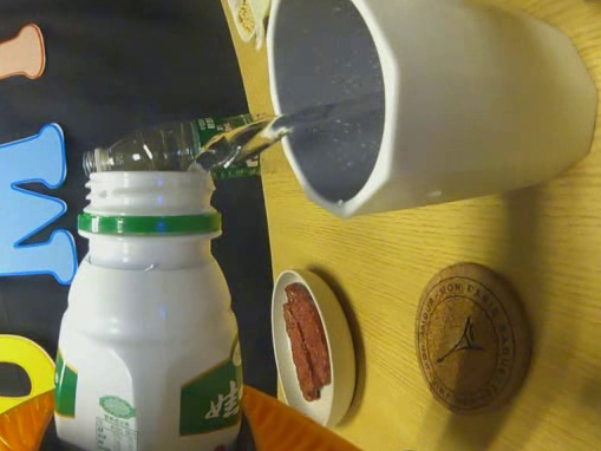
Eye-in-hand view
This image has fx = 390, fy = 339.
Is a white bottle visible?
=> yes
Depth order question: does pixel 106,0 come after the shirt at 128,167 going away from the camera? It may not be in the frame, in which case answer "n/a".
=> n/a
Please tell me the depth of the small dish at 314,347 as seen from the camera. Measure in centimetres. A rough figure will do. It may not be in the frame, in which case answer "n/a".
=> approx. 38 centimeters
